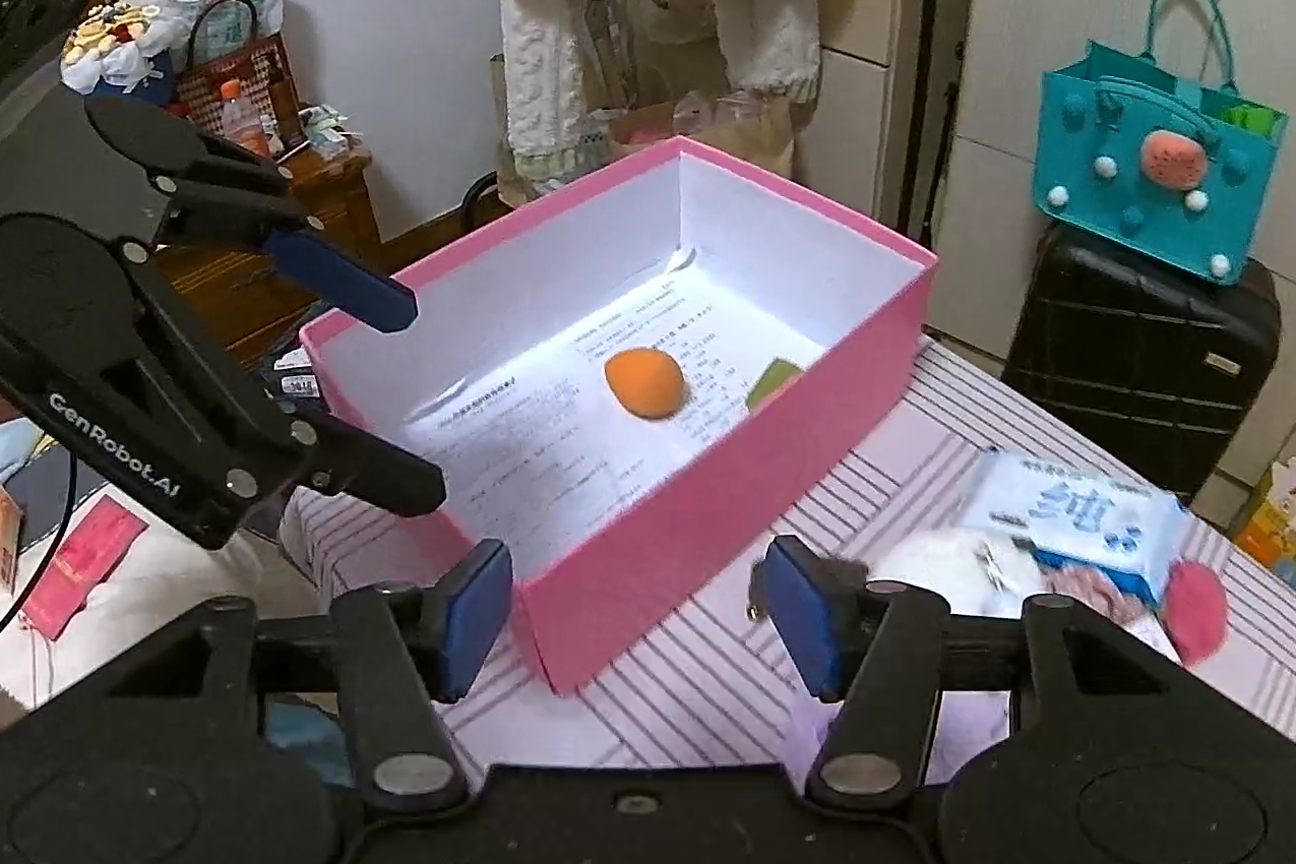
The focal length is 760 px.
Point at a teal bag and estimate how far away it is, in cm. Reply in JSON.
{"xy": [1152, 160], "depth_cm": 66.3}
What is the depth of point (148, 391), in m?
0.134
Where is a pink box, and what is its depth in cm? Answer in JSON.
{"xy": [688, 251], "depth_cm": 54.3}
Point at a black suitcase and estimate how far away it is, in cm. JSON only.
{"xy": [1146, 357], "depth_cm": 78.3}
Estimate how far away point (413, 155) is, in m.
1.553
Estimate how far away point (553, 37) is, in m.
0.968
